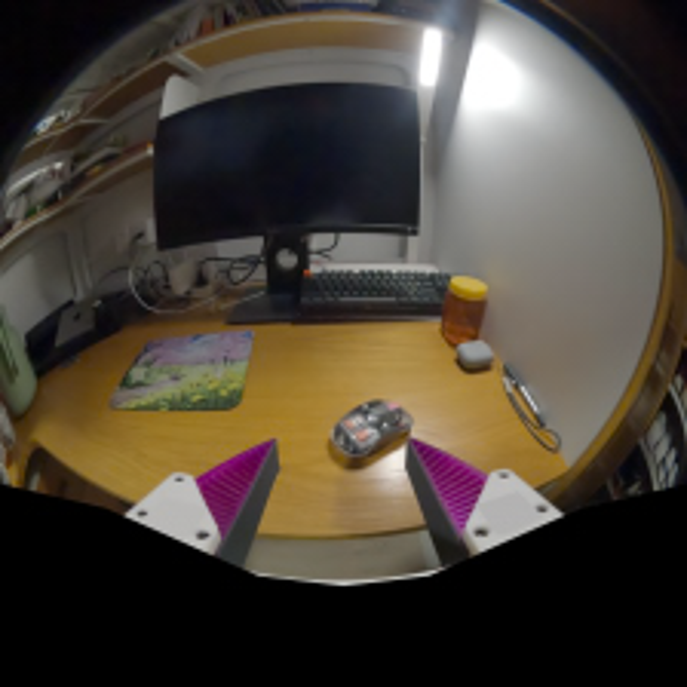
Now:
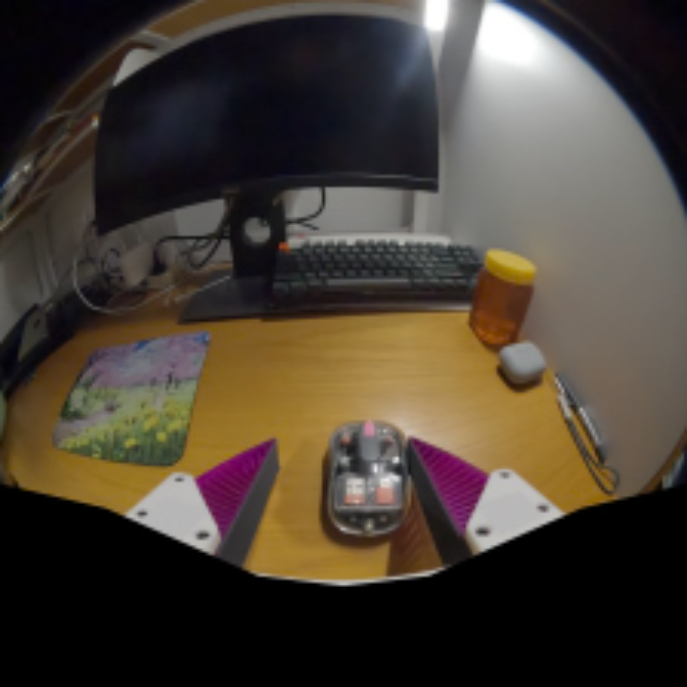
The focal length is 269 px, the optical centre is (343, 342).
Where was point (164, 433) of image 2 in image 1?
[225, 391]
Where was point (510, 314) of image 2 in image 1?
[470, 322]
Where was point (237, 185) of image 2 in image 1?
[275, 227]
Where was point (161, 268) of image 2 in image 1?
[203, 282]
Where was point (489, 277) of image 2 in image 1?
[452, 297]
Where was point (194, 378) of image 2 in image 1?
[245, 359]
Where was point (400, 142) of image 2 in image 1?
[391, 199]
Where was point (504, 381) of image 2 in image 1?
[460, 367]
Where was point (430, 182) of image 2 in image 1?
[412, 229]
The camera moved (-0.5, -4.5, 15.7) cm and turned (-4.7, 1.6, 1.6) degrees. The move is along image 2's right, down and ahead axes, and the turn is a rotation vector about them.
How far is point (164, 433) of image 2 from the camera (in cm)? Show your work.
Same point in image 1: (225, 391)
Lens distortion: too large to triangulate
Estimated depth: about 21.5 cm
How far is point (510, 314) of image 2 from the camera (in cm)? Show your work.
Same point in image 1: (470, 322)
Lens distortion: too large to triangulate
Estimated depth: about 30.2 cm
